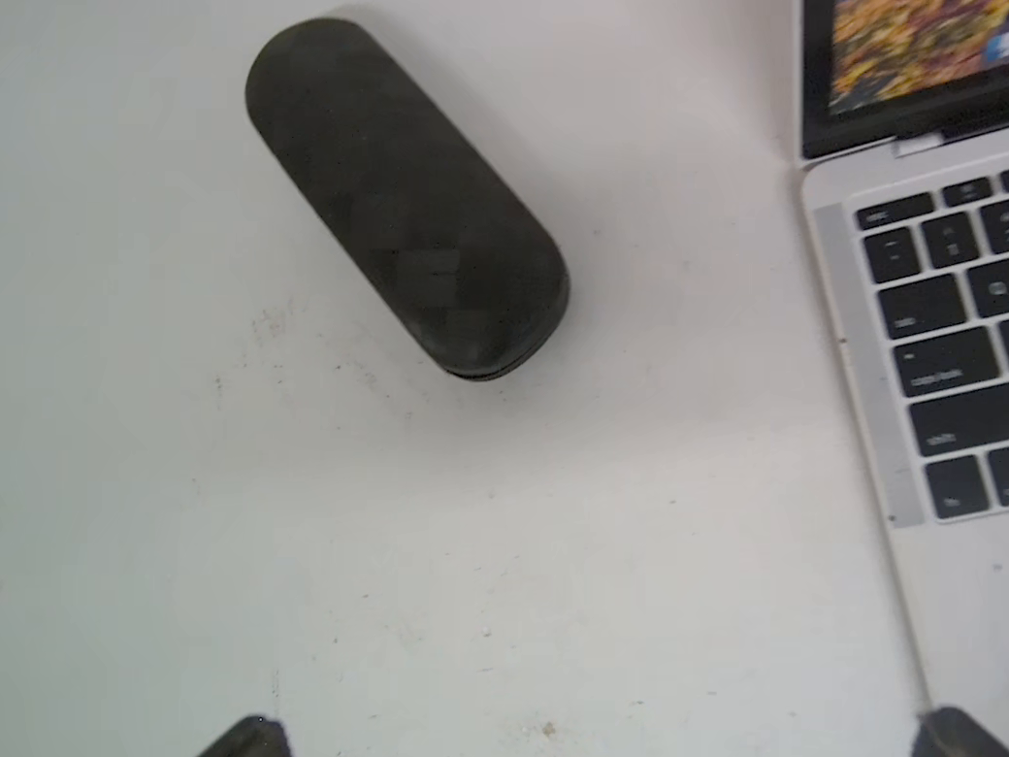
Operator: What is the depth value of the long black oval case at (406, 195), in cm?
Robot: approximately 23.2 centimeters
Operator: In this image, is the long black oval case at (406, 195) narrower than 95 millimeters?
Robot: yes
